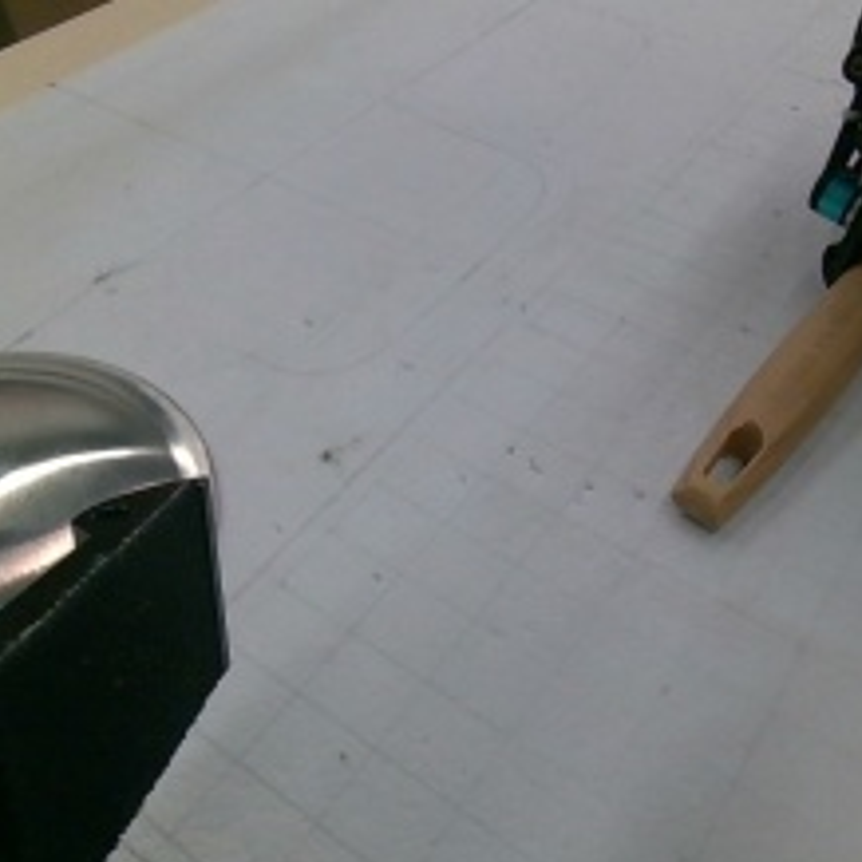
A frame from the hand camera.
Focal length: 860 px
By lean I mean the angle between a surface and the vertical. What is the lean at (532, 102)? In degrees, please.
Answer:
90 deg
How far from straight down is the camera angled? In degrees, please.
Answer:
42 deg
